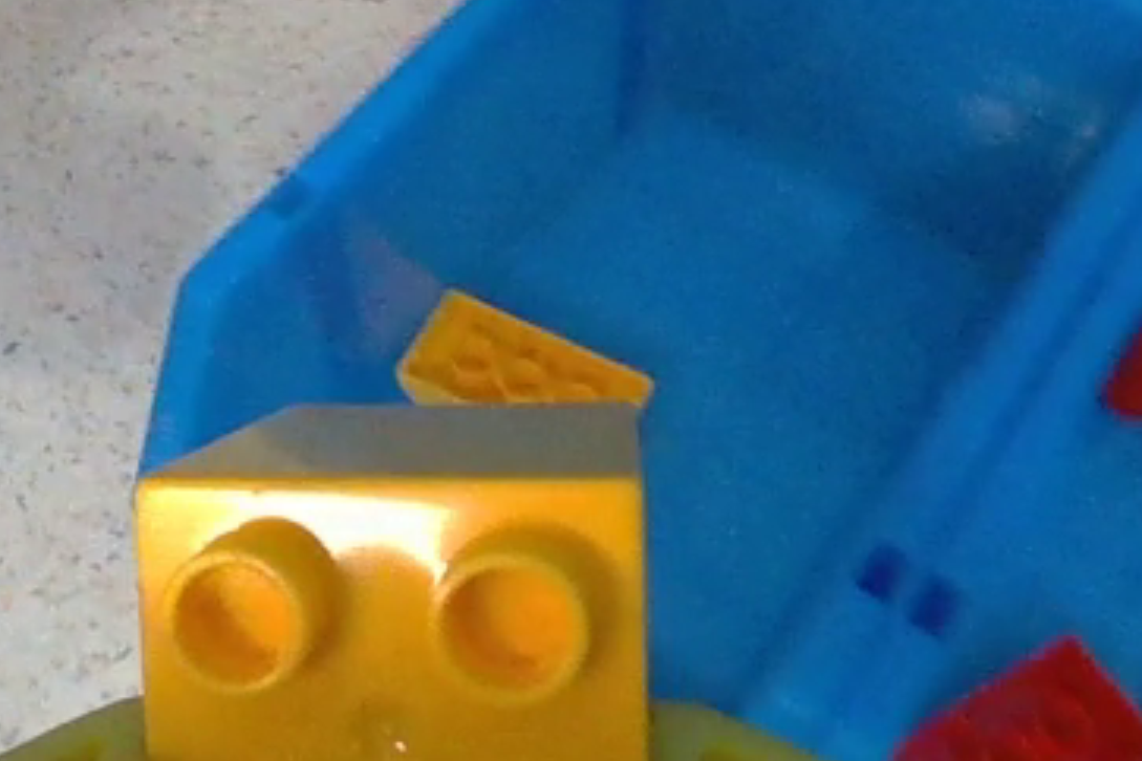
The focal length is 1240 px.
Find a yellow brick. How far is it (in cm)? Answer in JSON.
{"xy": [397, 687], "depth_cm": 7.5}
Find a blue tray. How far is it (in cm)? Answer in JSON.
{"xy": [328, 231], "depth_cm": 28.2}
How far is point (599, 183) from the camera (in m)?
0.402
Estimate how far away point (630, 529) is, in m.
0.073
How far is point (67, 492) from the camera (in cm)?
36.2
